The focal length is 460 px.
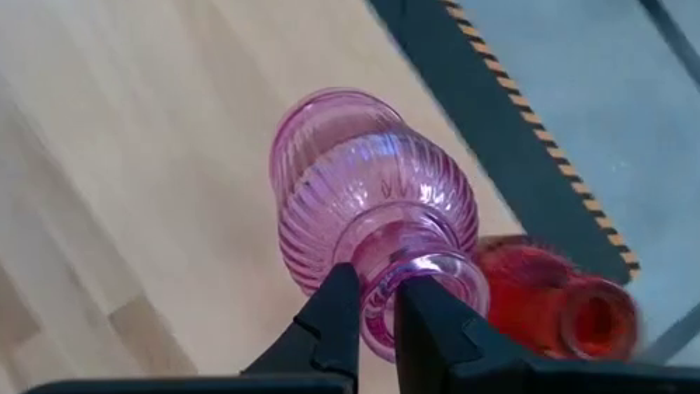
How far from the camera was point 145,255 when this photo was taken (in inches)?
9.26

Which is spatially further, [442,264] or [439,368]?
[442,264]

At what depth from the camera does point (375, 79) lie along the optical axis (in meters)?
0.269

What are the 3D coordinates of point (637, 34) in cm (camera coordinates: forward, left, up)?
(150.3, -92.6, 52.5)

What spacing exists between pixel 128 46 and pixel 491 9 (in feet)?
4.588

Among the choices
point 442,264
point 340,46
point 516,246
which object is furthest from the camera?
point 340,46

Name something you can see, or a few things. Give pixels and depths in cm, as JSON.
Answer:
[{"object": "pink vase", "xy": [371, 205], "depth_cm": 11.8}, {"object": "red vase", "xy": [567, 309], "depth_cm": 13.8}]

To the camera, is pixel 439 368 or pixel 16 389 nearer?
pixel 439 368

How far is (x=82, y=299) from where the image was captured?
0.358 meters

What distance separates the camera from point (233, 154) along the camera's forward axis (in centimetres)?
25.0

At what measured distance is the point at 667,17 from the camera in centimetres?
153.0

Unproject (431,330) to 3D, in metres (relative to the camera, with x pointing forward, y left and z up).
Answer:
(0.071, -0.013, -0.021)

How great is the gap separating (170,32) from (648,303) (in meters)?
1.581

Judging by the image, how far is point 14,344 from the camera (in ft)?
1.132

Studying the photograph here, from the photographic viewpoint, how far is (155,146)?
0.243 metres

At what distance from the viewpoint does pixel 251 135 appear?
25.3 centimetres

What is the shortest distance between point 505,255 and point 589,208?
1.380m

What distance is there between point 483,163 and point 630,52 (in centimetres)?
64.8
